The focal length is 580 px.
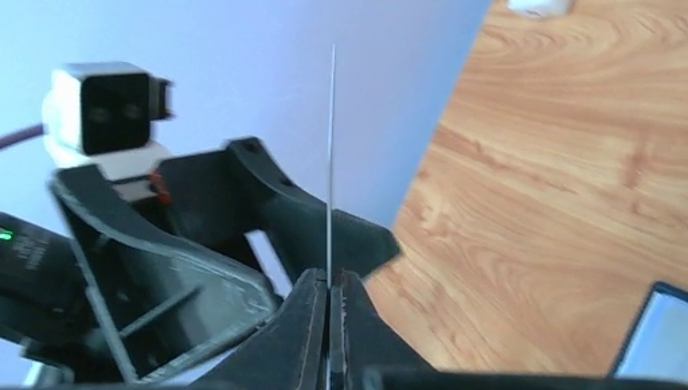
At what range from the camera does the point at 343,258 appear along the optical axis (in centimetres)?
26.0

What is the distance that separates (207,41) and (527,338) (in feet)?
1.570

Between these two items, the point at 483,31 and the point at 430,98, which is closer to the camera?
the point at 483,31

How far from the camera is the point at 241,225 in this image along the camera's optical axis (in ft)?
0.955

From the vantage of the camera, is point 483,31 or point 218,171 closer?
point 218,171

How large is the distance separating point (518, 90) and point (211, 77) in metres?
0.349

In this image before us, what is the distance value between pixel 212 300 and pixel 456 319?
370 mm

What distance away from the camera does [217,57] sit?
0.684m

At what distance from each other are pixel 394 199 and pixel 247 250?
19.89 inches

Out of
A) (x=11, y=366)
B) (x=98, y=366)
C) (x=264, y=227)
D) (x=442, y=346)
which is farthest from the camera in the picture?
(x=11, y=366)

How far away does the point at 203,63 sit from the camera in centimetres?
68.2

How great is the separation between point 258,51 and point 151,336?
515 millimetres

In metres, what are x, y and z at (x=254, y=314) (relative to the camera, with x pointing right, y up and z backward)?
(-0.031, -0.041, -0.197)

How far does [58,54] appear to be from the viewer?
0.640 m

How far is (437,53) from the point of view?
0.750 m

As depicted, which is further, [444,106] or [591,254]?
[444,106]

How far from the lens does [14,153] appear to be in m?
0.651

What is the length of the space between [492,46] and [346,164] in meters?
0.231

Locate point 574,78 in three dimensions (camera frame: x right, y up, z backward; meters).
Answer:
(0.198, 0.100, -0.505)

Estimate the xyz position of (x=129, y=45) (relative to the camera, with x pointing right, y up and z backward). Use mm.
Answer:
(-245, 171, -656)

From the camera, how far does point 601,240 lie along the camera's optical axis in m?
0.415

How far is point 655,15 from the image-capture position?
443mm

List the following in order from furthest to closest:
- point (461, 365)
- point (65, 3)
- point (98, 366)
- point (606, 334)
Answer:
point (65, 3)
point (461, 365)
point (606, 334)
point (98, 366)
